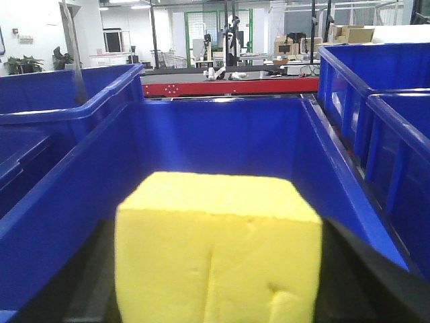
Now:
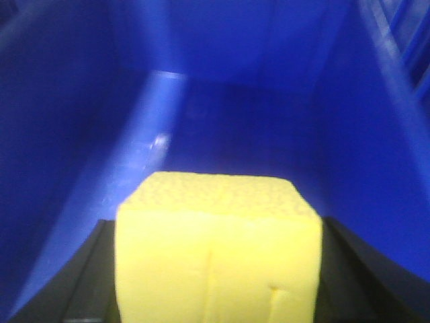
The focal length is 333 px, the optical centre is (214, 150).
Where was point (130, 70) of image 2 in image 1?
hidden
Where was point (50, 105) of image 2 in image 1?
[100, 194]
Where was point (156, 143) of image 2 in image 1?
hidden
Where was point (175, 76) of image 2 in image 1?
hidden
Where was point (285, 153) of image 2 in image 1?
hidden
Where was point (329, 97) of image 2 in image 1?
[300, 169]
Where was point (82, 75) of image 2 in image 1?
[120, 177]
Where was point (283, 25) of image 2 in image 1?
[257, 127]
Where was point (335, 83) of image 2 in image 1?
[301, 158]
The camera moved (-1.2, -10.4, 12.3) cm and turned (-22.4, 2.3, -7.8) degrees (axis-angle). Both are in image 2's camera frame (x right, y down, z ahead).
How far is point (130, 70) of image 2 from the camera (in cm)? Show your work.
Same point in image 1: hidden, so can't triangulate
Estimated depth ~ 52.6 cm
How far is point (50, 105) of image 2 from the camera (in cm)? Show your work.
Same point in image 1: (100, 194)
Lens distortion: small
Corrected for the turn = (100, 194) rotated by (22.4, -2.3, 7.8) degrees = (84, 44)
Parallax in y = 44 - 105 = -61 px
Pixels from centre = 44 - 150 = -106 px
Depth = (focal length * move down - pixels from centre * move ahead) / parallax = (333 * (-10.4) - (-106) * 12.3) / (-61) = (-3463.2 - (-1303.8)) / (-61) = -2159.4 / (-61) = 35.4 cm
